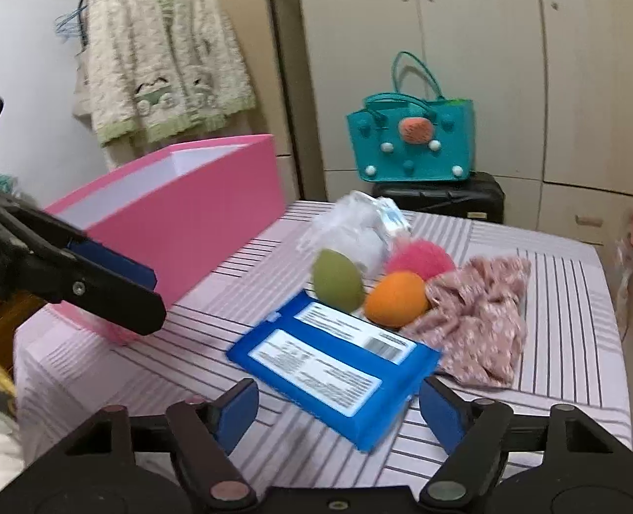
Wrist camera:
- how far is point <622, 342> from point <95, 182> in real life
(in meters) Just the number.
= 1.383
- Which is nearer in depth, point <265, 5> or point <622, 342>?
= point <622, 342>
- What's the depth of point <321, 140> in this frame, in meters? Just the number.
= 1.154
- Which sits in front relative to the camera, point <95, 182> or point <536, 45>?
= point <95, 182>
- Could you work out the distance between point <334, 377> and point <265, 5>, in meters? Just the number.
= 1.319
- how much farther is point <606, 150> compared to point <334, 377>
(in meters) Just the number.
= 0.597
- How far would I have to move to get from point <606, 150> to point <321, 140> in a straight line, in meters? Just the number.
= 0.907
